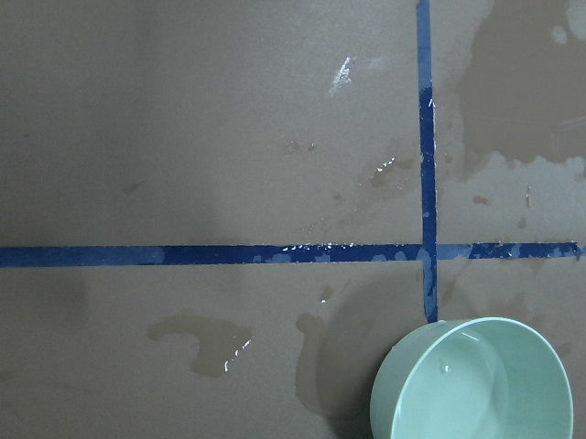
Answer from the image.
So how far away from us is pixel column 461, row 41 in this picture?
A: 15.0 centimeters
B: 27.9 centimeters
B: 27.9 centimeters
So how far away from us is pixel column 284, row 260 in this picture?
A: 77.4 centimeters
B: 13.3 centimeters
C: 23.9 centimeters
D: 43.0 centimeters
C: 23.9 centimeters
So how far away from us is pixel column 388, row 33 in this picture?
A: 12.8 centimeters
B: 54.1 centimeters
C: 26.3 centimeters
C: 26.3 centimeters
